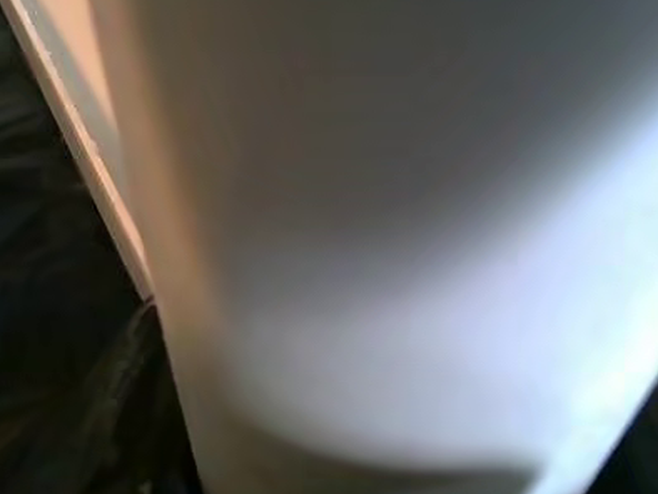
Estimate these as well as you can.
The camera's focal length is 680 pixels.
sensor-to-spot at pixel (x=561, y=5) distance ... 4.6 cm
the spot at pixel (x=117, y=347) z distance from camera ... 7.1 cm
distance the spot at pixel (x=192, y=379) to the spot at pixel (x=650, y=27) ... 4.6 cm
the spot at pixel (x=650, y=27) depth value ... 4.7 cm
the spot at pixel (x=192, y=379) depth estimate ... 6.0 cm
point-to-point distance the spot at pixel (x=561, y=5)–the spot at pixel (x=197, y=35) ... 2.7 cm
distance the spot at pixel (x=117, y=347) to the spot at pixel (x=650, y=124) ... 5.4 cm
camera range to the spot at pixel (x=650, y=124) ... 5.1 cm
